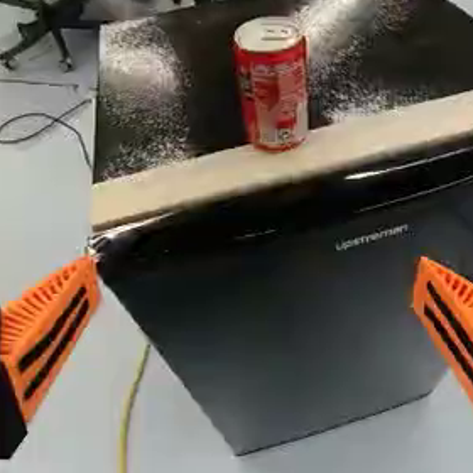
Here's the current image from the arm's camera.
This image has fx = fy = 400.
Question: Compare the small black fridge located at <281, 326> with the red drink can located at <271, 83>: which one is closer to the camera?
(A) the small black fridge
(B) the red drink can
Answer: (B)

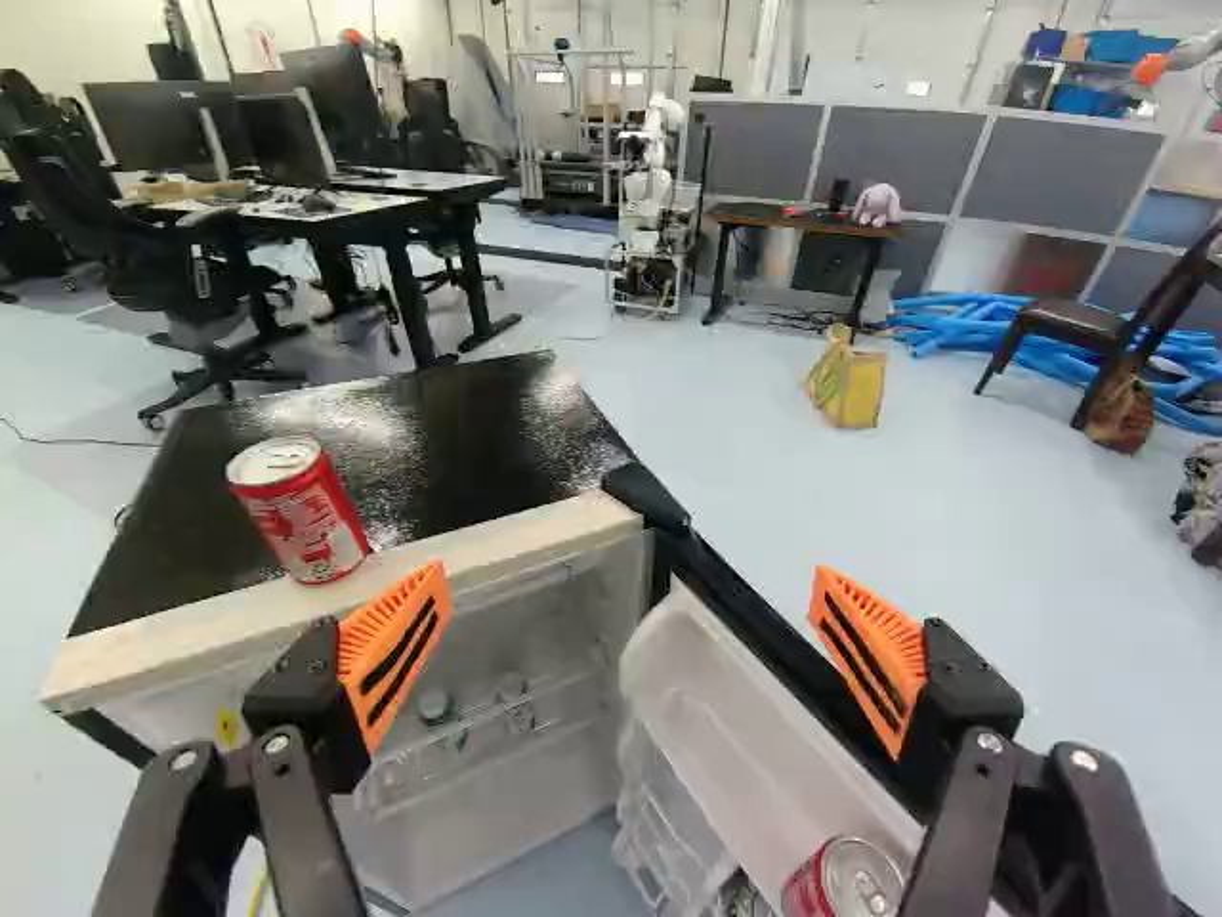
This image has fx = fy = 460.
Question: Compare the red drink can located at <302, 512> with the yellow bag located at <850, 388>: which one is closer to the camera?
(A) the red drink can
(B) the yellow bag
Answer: (A)

